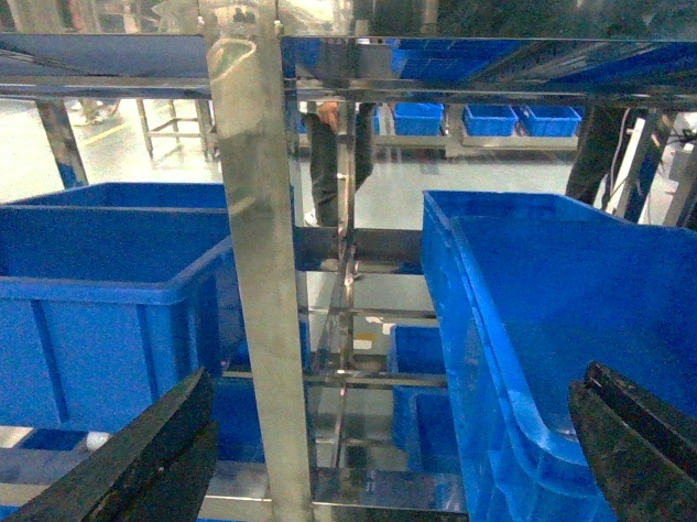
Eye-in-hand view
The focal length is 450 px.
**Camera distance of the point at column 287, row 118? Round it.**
24 cm

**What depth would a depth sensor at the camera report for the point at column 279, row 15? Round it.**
21 cm

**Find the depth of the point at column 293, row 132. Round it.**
27 cm

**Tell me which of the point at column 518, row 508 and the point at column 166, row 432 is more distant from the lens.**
the point at column 518, row 508

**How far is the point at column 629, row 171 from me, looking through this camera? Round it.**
97 cm

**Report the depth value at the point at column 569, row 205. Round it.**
97 cm

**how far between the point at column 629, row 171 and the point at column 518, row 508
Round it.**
93 cm

